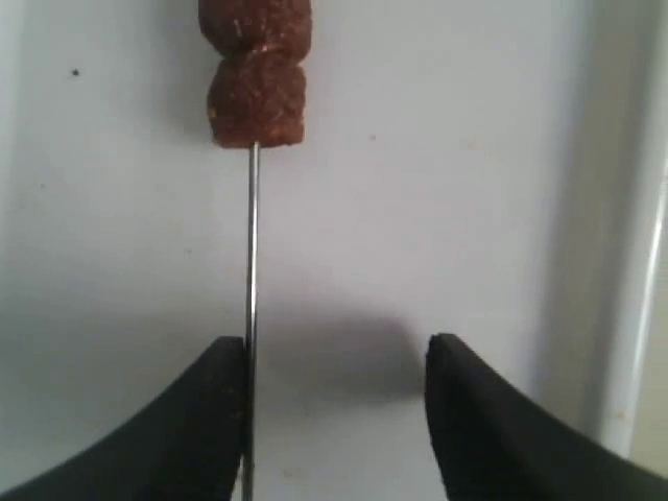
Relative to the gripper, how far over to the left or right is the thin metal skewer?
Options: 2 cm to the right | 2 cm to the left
2 cm to the left
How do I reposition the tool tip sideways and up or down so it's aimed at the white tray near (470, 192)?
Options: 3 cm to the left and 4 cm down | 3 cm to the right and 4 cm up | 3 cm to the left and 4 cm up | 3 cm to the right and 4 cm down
3 cm to the right and 4 cm up
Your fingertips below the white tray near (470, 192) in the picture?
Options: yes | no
yes
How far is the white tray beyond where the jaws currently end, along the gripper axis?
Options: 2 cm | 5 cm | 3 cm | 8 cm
2 cm
